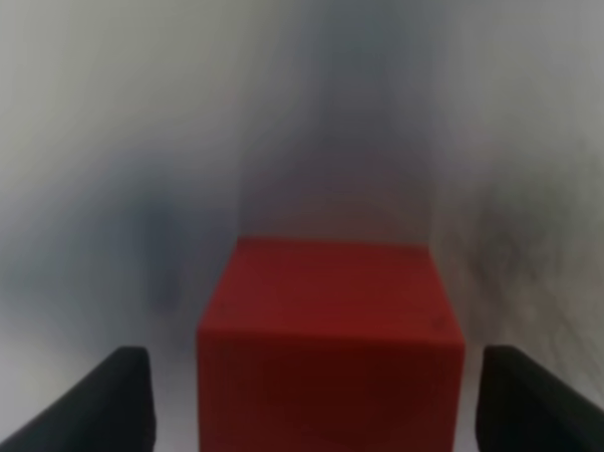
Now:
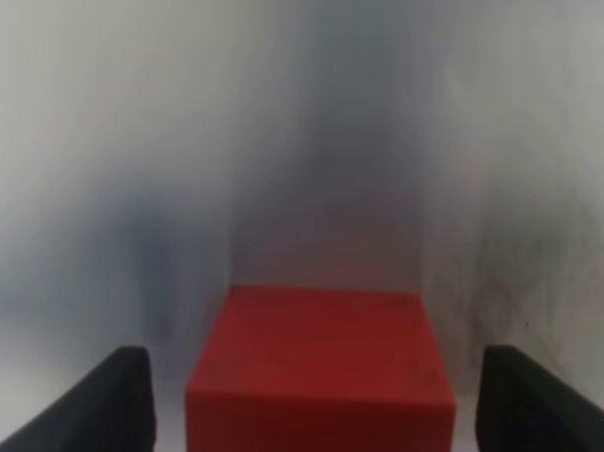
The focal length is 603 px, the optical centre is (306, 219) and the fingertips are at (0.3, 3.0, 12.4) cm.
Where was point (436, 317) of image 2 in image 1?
[443, 268]
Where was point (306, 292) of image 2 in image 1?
[314, 245]
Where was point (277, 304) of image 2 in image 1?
[286, 255]
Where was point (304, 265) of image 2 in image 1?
[313, 219]
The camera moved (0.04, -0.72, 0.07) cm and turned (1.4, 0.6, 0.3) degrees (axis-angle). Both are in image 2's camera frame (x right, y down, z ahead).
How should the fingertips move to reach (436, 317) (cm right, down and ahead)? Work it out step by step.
Same point in image 1: (443, 268)
Lens distortion: small
Without the rotation = (443, 268) rotated by (-1.4, -0.6, -0.3) degrees = (437, 282)
Shift in y = 282 - 317 = -35 px
Pixels from centre = 282 - 219 = 63 px
Depth = (focal length * move down - pixels from centre * move ahead) / shift = (603 * (-0.72) - 63 * 0.07) / (-35) = (-434.16 - 4.41) / (-35) = -438.57 / (-35) = 12.5 cm
Right of the camera = (x - centre x) * depth / focal length = (436 - 306) * 12.5 / 603 = 2.7 cm
Down from the camera = (y - centre y) * depth / focal length = (317 - 219) * 12.5 / 603 = 2.0 cm
From the fingertips = (right, down, depth) - fingertips = (2.7, 2.0, 12.5) - (0.3, 3.0, 12.4) = (2.4, -1.0, 0.1) cm
Between the fingers? maybe
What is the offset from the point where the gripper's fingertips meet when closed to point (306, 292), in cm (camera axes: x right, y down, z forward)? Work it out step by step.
Same point in image 1: (314, 245)
Lens distortion: small
Without the rotation = (314, 245) rotated by (-1.4, -0.6, -0.3) degrees = (308, 260)
Shift in y = 260 - 292 = -32 px
Pixels from centre = 260 - 219 = 41 px
Depth = (focal length * move down - pixels from centre * move ahead) / shift = (603 * (-0.72) - 41 * 0.07) / (-32) = (-434.16 - 2.87) / (-32) = -437.03 / (-32) = 13.7 cm
Right of the camera = (x - centre x) * depth / focal length = (306 - 306) * 13.7 / 603 = 0.0 cm
Down from the camera = (y - centre y) * depth / focal length = (292 - 219) * 13.7 / 603 = 1.7 cm
From the fingertips = (right, down, depth) - fingertips = (0.0, 1.7, 13.7) - (0.3, 3.0, 12.4) = (-0.3, -1.3, 1.3) cm
Between the fingers? no
